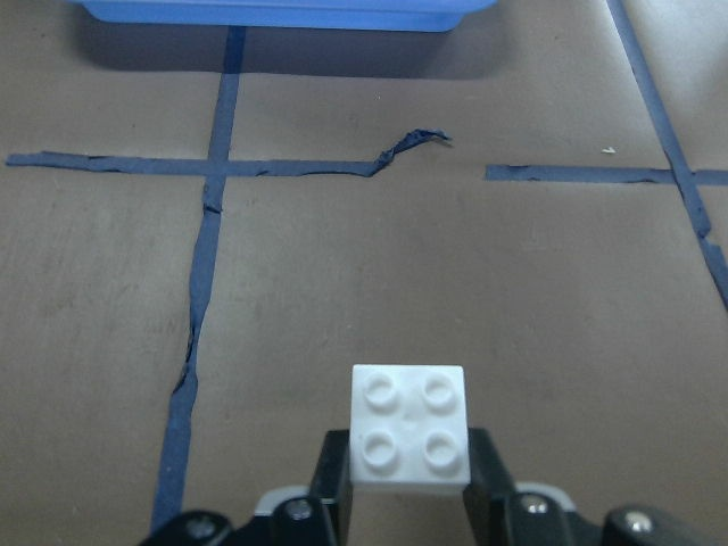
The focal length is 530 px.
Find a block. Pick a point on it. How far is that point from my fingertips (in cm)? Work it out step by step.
Where the fingertips would meet: pixel (405, 463), depth ≈ 16.0 cm
Block: pixel (407, 438), depth ≈ 14.2 cm
Ahead = object depth - fingertip depth = 14.2 - 16.0 = -1.8 cm
Right of the fingertips ≈ -0.1 cm
Down from the fingertips ≈ -1.3 cm
Total distance = √(ahead² + right² + down²) = √((-1.8)² + (-0.1)² + (-1.3)²) = 2.2 cm
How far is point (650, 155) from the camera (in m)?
0.281
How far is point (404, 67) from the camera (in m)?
0.302
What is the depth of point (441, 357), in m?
0.222
